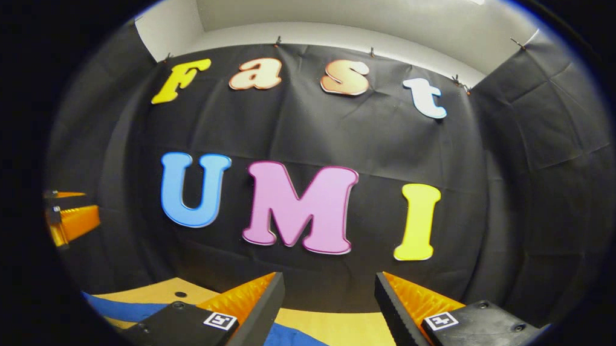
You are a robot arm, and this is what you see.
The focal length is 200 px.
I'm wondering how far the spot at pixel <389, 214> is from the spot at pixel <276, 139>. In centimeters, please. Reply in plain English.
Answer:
About 46.9 cm apart.
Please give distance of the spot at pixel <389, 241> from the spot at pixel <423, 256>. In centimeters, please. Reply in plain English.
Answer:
About 15.1 cm apart.
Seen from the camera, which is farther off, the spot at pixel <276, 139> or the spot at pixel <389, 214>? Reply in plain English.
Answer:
The spot at pixel <276, 139> is more distant.
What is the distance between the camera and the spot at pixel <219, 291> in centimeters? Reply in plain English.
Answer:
I'd estimate 58.0 cm.
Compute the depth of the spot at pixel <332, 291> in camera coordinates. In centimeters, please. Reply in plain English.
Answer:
Depth: 53.6 cm.
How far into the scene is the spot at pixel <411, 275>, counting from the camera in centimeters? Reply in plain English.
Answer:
50.9 cm.
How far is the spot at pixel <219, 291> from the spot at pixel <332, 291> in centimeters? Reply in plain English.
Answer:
roughly 45.2 cm
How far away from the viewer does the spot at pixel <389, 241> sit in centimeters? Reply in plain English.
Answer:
Approximately 53.9 cm.
